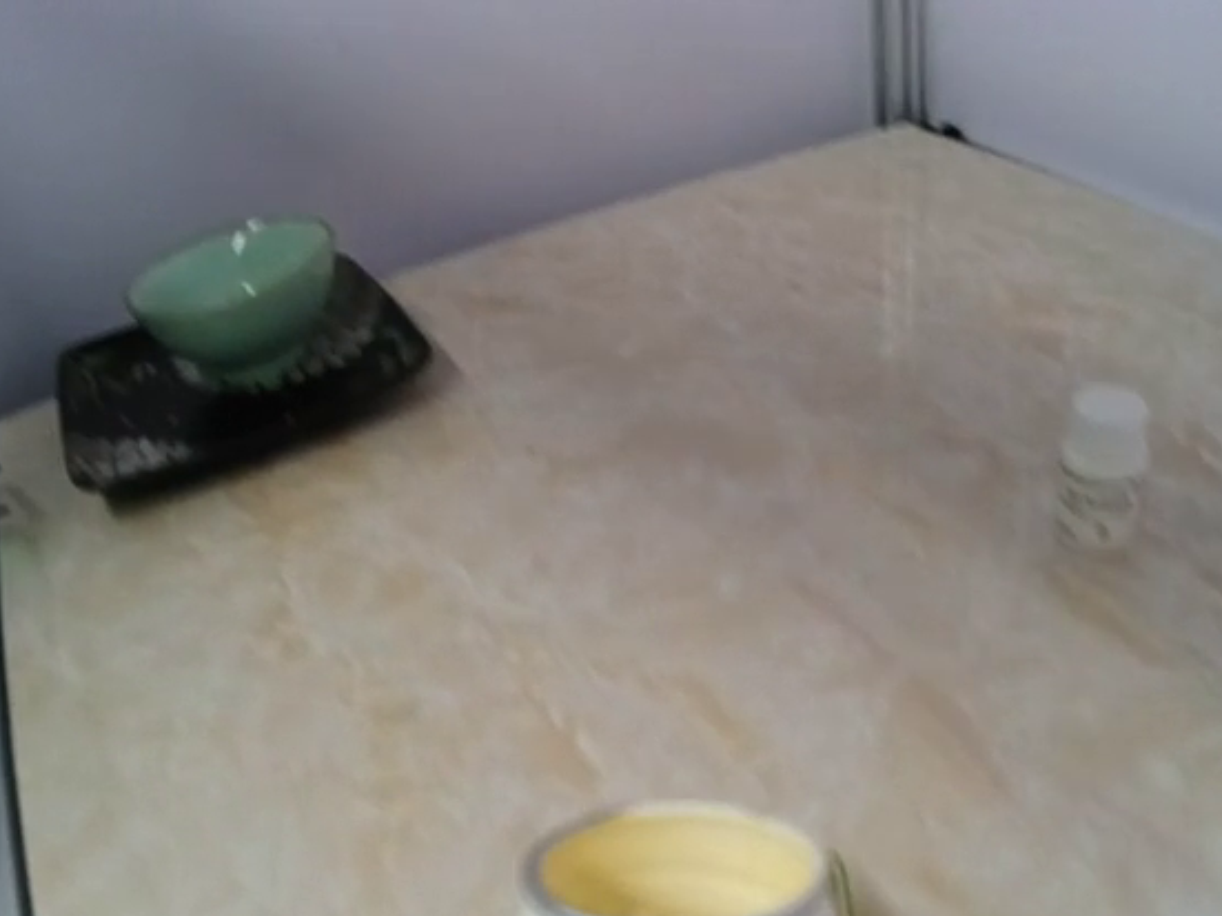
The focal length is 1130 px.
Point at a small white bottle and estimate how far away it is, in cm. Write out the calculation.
Pixel: (1107, 442)
Opposite edges: (1087, 551), (1118, 387)
Size in the image = sqrt((1118 - 1087)^2 + (551 - 387)^2) = 167 px
Actual size ≈ 6.4 cm
Depth = focal length * actual size / size in the image = 1130 * 6.4 / 167 = 43.3 cm
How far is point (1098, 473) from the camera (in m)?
0.40
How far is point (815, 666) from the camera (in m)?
0.39
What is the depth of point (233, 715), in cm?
40.4
